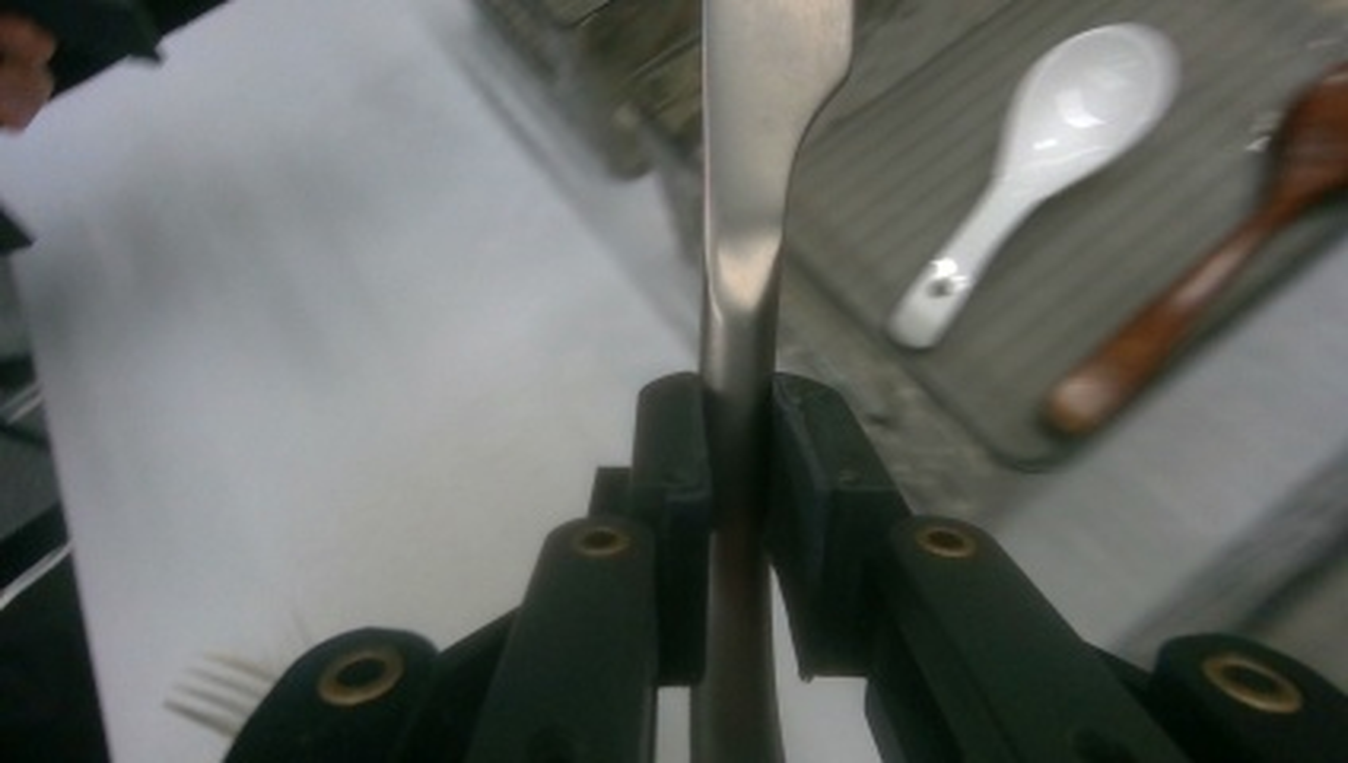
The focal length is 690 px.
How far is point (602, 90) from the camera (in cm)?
24.4
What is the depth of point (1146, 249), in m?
0.23
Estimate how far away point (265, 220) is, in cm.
31.8
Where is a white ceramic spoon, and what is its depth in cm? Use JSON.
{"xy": [1098, 87], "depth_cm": 23.3}
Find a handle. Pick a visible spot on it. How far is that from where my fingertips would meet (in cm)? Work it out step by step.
Where the fingertips would meet: at (727, 422), depth ~ 11.2 cm
Handle: at (923, 313), depth ~ 22.3 cm
Forward = object depth - fingertip depth = 22.3 - 11.2 = 11.1 cm
Right of the fingertips ~ 7.2 cm
Down from the fingertips ~ -2.9 cm
Straight-line distance = sqrt(forward**2 + right**2 + down**2) = sqrt(11.1**2 + 7.2**2 + (-2.9)**2) = 13.5 cm
